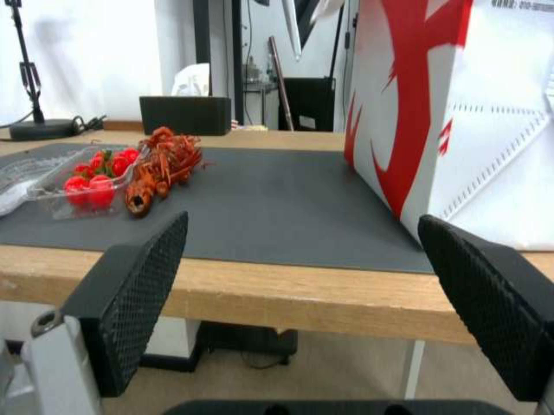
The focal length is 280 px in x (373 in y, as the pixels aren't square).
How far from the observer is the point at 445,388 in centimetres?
104.9

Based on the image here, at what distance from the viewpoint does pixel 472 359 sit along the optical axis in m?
1.157

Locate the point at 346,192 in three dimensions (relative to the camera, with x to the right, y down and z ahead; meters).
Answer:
(0.094, -0.015, 0.382)

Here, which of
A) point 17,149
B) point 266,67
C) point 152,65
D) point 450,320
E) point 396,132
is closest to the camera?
point 450,320

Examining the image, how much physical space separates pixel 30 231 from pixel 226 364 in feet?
3.096

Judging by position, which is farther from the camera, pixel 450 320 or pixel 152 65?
pixel 152 65

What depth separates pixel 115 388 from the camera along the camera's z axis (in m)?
0.071

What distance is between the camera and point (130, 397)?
1.003 meters

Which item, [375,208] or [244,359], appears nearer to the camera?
[375,208]

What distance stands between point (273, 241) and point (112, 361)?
20.5cm

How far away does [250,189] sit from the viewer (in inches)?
15.51

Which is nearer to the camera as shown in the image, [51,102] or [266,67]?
[51,102]

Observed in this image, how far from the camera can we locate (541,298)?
2.74 inches

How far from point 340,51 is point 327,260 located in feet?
8.539

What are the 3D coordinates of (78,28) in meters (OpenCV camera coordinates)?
(-0.587, -0.397, 0.820)

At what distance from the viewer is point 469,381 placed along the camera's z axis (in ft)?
3.526

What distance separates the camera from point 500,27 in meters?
0.209

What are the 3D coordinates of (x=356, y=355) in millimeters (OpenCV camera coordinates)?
(330, 464, 1167)

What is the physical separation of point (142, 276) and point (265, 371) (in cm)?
111.3

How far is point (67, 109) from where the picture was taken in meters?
0.889

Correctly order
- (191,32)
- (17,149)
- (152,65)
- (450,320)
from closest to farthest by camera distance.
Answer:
(450,320), (17,149), (152,65), (191,32)

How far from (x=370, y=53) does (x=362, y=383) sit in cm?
98.8

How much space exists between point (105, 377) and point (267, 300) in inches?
5.55
